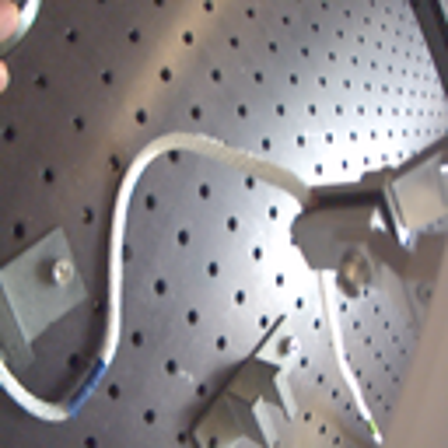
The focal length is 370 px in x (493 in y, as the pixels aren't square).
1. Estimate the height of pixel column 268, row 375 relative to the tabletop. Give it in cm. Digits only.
2.1
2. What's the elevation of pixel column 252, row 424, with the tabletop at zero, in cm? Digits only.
2.2
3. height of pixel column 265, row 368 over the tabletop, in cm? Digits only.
1.6
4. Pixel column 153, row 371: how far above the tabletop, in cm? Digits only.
0.0
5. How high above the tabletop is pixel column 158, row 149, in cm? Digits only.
1.8
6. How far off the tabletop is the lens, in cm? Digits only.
18.4
